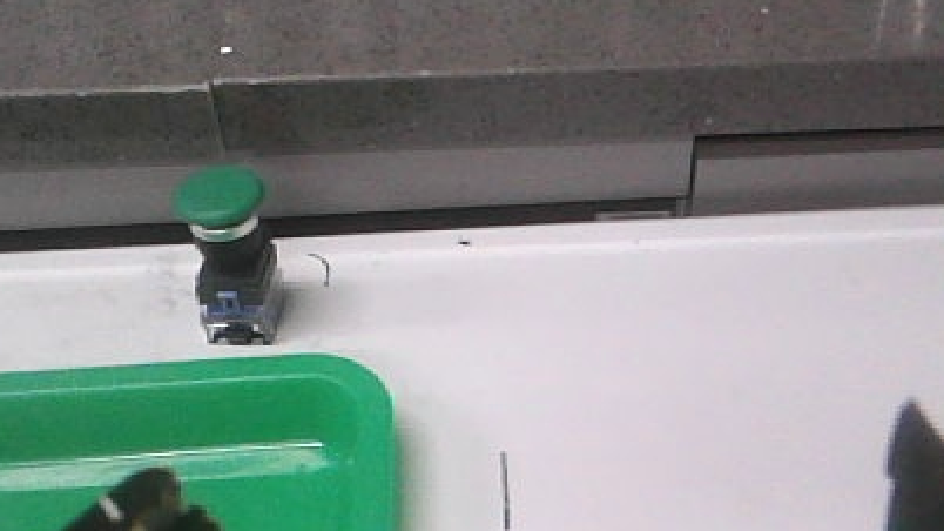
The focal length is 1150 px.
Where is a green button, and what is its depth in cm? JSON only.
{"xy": [221, 196], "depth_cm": 49.2}
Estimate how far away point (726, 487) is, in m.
0.459
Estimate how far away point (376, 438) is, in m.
0.446
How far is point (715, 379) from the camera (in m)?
0.506
